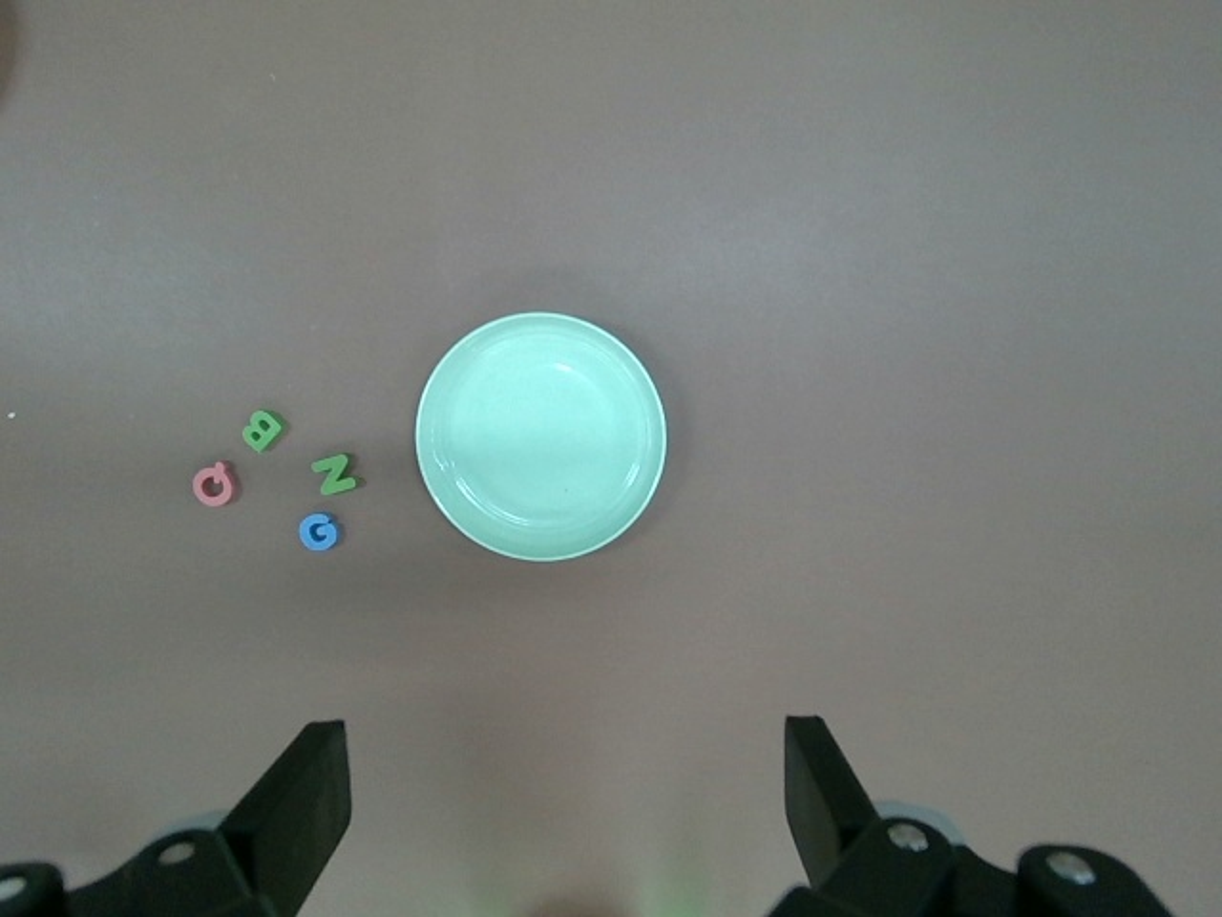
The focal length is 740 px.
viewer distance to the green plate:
23.7 inches
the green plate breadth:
7.7 inches
